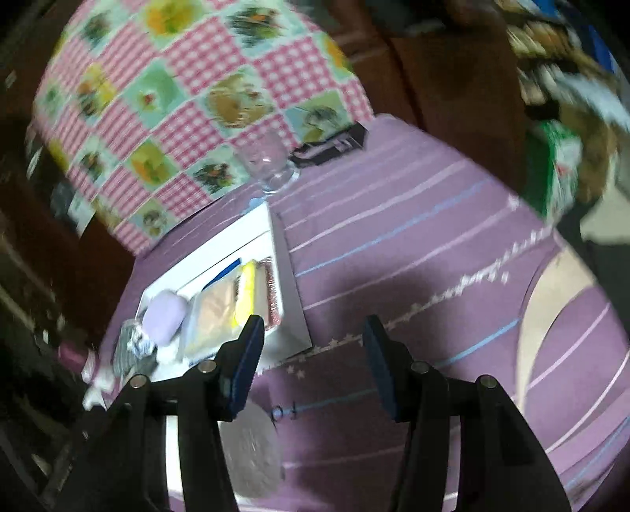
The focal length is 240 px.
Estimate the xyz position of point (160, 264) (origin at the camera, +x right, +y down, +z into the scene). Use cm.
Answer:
(-36.4, 1.2, 49.9)

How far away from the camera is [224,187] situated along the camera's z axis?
0.528 m

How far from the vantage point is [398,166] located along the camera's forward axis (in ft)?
0.919

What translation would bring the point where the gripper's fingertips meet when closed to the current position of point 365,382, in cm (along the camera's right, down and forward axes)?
(3.4, 4.4, 1.4)

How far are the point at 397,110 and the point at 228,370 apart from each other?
21.98 inches

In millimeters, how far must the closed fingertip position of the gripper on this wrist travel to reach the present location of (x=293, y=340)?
46

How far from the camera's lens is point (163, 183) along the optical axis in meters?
0.477

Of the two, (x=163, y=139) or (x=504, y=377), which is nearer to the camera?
(x=504, y=377)

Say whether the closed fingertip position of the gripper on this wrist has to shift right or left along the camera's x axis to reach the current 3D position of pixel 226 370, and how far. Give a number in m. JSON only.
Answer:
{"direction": "left", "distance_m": 0.032}

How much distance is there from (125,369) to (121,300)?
0.468 metres

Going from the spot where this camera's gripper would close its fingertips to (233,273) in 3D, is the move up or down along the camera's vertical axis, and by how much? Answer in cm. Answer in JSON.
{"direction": "up", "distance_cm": 2.4}

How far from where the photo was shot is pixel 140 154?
40.3cm

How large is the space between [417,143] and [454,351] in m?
0.289

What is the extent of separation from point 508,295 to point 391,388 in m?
0.124

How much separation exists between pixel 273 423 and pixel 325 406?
44 mm

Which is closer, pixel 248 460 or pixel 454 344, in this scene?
pixel 248 460

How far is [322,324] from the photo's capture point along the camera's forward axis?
0.190 meters

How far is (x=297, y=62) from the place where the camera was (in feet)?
1.080

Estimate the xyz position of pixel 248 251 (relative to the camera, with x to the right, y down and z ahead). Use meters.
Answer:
(-0.085, -0.012, 0.317)

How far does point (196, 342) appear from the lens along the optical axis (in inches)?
7.26

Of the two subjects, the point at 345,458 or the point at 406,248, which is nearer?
the point at 345,458

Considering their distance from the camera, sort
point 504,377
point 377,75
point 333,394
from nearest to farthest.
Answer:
1. point 504,377
2. point 333,394
3. point 377,75

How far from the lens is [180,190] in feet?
1.649

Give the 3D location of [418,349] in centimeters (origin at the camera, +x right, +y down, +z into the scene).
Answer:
(6.9, 5.8, 14.0)

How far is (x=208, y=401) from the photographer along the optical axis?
6.2 centimetres

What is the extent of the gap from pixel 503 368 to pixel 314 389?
0.422 feet

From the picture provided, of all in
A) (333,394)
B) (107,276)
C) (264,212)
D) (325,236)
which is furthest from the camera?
(107,276)
